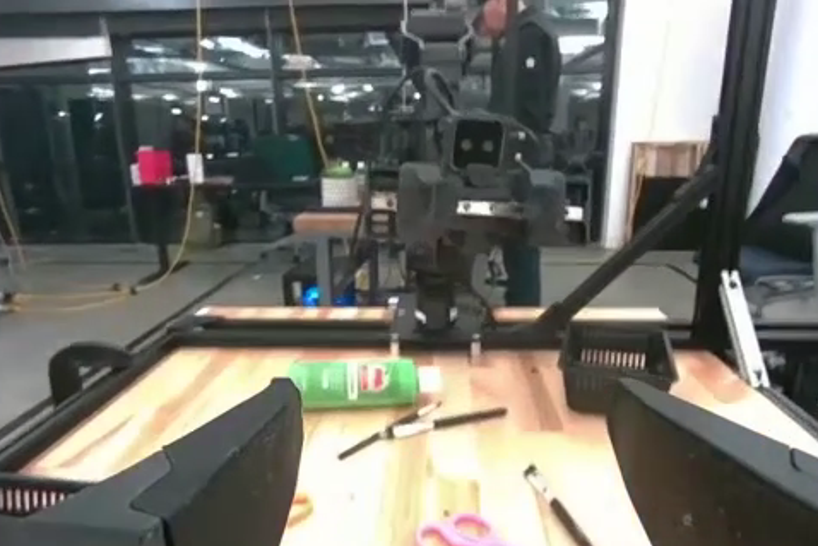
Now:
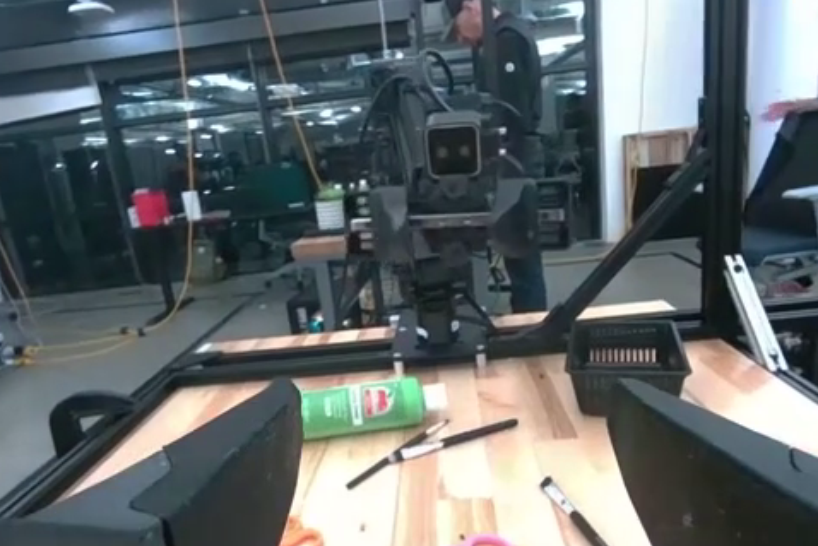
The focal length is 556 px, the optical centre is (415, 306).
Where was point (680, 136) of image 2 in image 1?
[688, 148]
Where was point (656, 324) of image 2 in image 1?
[648, 331]
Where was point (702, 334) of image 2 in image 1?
[691, 345]
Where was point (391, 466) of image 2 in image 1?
[381, 441]
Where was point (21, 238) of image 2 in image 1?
[18, 184]
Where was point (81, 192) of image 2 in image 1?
[82, 143]
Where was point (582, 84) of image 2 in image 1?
[597, 87]
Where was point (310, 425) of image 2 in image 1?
[307, 394]
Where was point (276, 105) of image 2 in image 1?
[289, 75]
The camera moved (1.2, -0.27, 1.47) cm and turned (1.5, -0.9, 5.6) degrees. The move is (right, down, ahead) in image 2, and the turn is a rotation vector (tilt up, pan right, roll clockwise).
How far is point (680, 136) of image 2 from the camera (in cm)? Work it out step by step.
Match in image 1: (688, 148)
Lens distortion: small
Corrected for the turn = (688, 148) rotated by (-1.5, 0.9, -5.6) degrees = (681, 136)
Parallax in x = 681 - 680 = 1 px, too small to triangulate
Depth by eye ≈ 356.2 cm
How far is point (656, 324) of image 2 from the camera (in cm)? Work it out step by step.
Match in image 1: (648, 331)
Lens distortion: small
Corrected for the turn = (648, 331) rotated by (-1.5, 0.9, -5.6) degrees = (661, 322)
Parallax in x = 661 - 656 = 5 px, too small to triangulate
Depth by eye ≈ 64.2 cm
